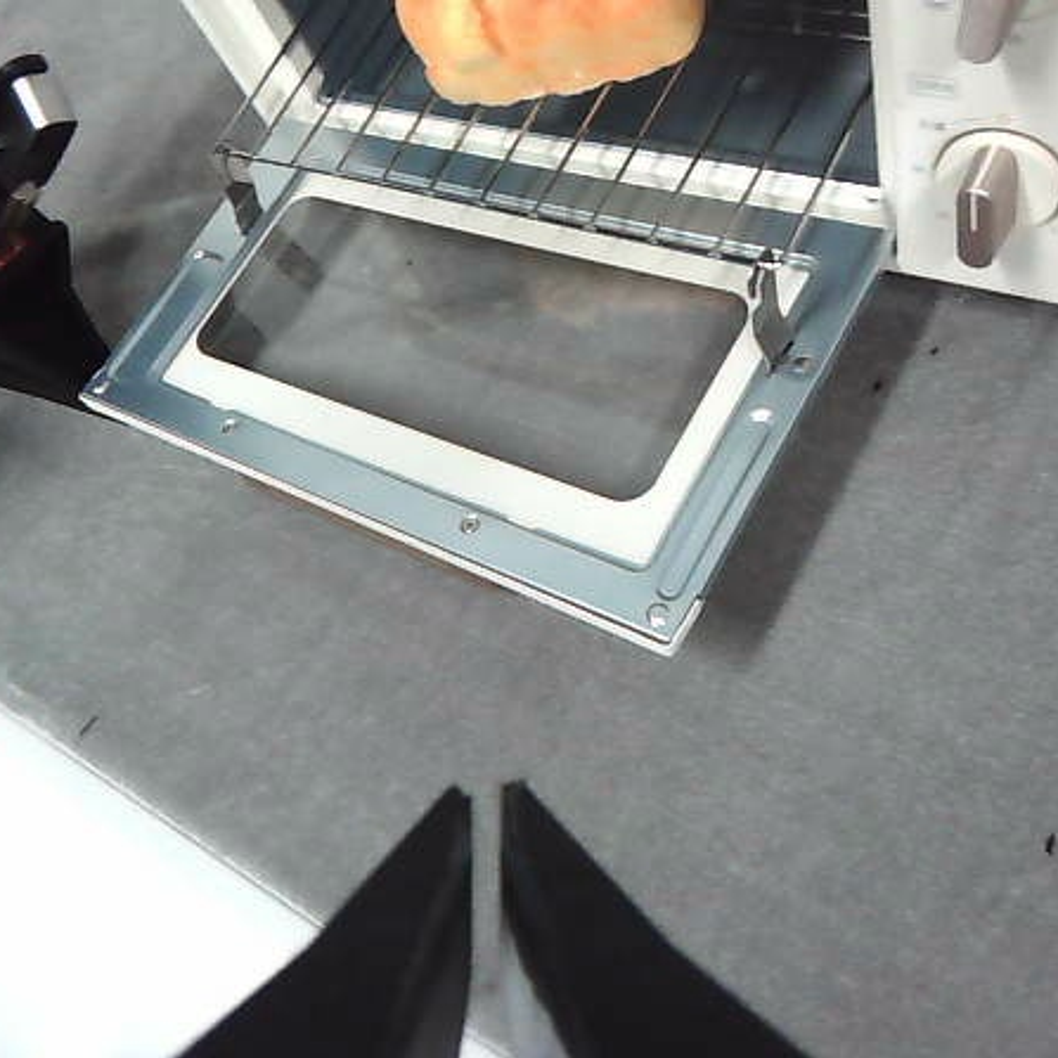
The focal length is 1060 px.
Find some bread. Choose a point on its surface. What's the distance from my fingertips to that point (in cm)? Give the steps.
Where the fingertips would meet: at (489, 821), depth ≈ 12.3 cm
Bread: at (495, 53), depth ≈ 35.5 cm
Forward = object depth - fingertip depth = 35.5 - 12.3 = 23.2 cm
Right of the fingertips ≈ 0.4 cm
Down from the fingertips ≈ -19.9 cm
Distance = √(forward² + right² + down²) = √(23.2² + 0.4² + (-19.9)²) = 30.6 cm
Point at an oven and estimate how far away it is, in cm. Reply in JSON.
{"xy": [526, 337], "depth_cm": 45.0}
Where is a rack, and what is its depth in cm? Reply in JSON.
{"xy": [715, 155], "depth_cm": 37.9}
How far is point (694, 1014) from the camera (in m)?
0.075
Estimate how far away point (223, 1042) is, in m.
0.073
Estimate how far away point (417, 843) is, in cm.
10.4
